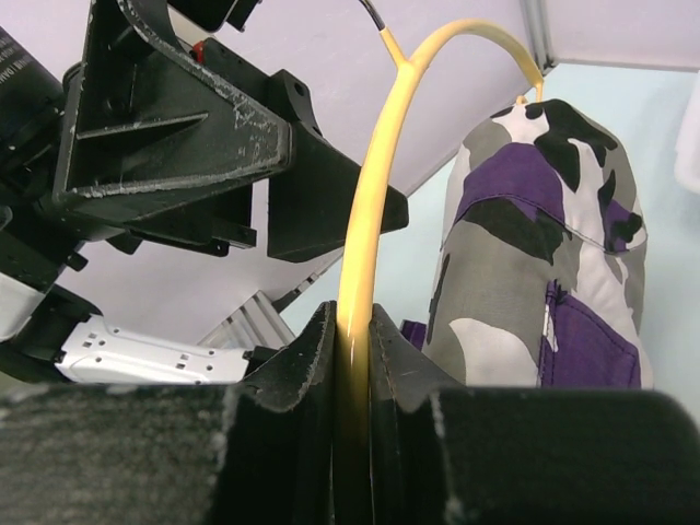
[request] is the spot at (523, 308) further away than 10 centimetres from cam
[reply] Yep.
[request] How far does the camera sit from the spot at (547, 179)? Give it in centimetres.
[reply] 24.6 centimetres.
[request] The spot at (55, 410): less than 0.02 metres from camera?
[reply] Nope.
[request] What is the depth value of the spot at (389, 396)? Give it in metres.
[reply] 0.072 metres.
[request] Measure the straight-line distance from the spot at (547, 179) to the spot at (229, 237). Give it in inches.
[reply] 7.1 inches.
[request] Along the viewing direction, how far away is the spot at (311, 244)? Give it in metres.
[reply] 0.194 metres.
